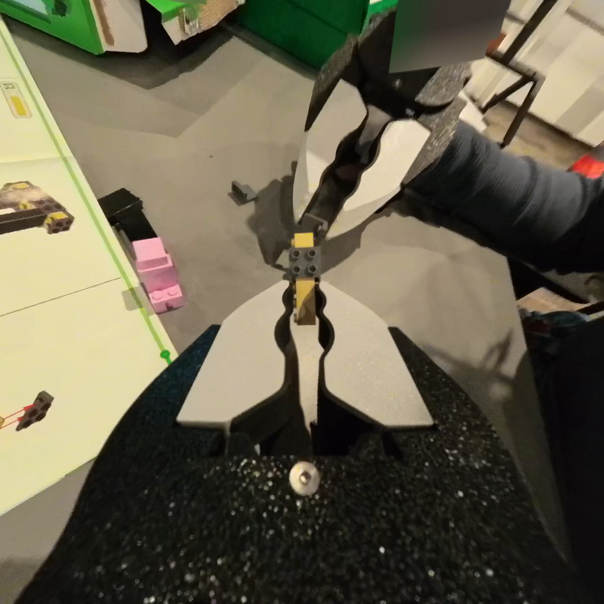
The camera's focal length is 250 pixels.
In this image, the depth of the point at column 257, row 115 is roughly 27.8 centimetres.
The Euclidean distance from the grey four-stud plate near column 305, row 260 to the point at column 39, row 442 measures 14.4 centimetres.
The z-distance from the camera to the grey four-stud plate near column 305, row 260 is 13.0 centimetres.
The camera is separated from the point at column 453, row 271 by 24.8 centimetres.
